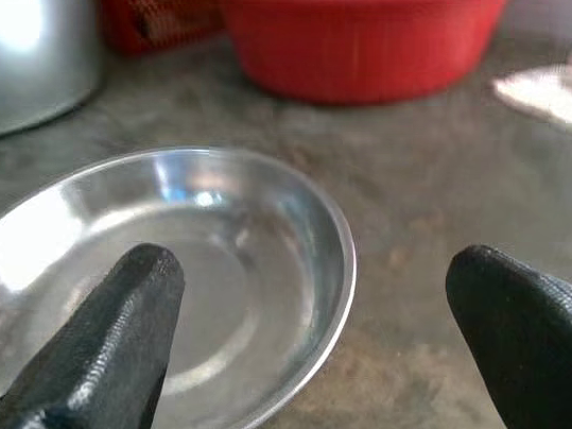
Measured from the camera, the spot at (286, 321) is 19 centimeters away.
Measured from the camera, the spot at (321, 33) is 28 centimeters away.
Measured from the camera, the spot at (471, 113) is 33 centimeters away.
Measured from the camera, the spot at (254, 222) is 23 centimeters away.
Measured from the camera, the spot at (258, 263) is 21 centimeters away.
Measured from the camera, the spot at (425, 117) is 33 centimeters away.
